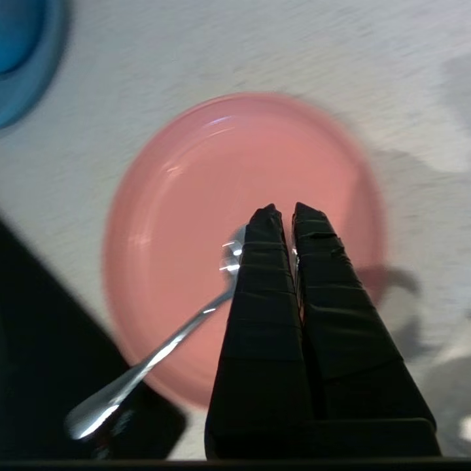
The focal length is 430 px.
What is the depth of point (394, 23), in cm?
27.1
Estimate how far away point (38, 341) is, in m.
0.357
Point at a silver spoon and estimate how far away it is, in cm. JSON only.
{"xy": [154, 356], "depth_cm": 29.6}
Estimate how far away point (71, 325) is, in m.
0.346
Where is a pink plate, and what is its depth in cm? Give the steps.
Pixel: (193, 195)
Opposite edges: (104, 248), (373, 179)
Apparent size = √((373 - 104)² + (248 - 179)²) = 278 px
Real size ≈ 19.7 cm
Distance from the camera = focal length × real size / apparent size = 430 × 19.7 / 278 = 30.5 cm
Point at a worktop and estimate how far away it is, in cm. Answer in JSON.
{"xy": [415, 39], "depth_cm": 26.4}
